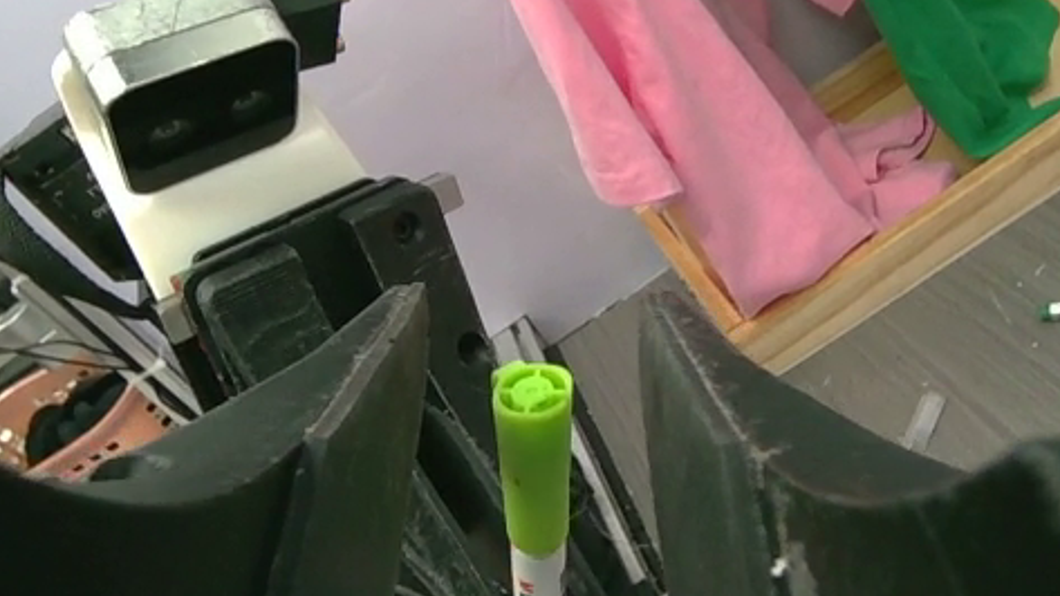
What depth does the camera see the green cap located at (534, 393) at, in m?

around 0.128m

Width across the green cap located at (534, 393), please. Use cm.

around 1.1cm

